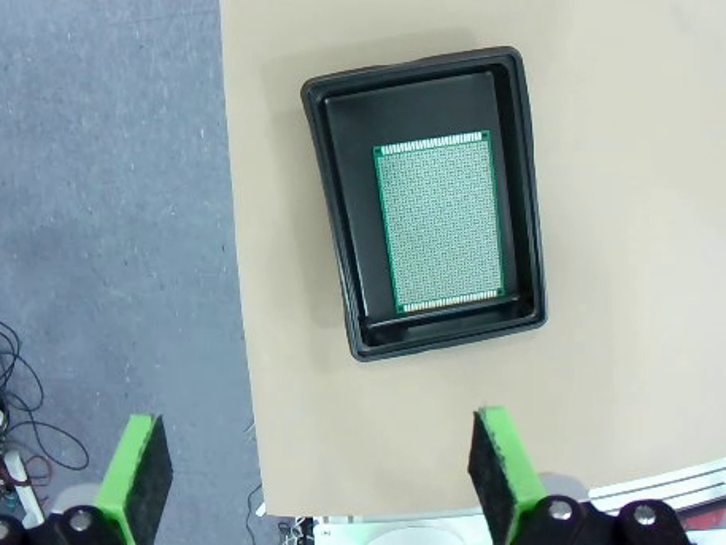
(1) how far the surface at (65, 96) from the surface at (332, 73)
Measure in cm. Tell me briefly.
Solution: Around 109.0 cm, point to point.
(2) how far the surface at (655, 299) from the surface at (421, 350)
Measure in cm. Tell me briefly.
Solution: Around 20.0 cm, point to point.
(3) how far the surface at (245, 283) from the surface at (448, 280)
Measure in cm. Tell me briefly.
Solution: Around 14.4 cm, point to point.
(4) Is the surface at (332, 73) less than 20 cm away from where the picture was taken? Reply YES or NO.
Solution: NO
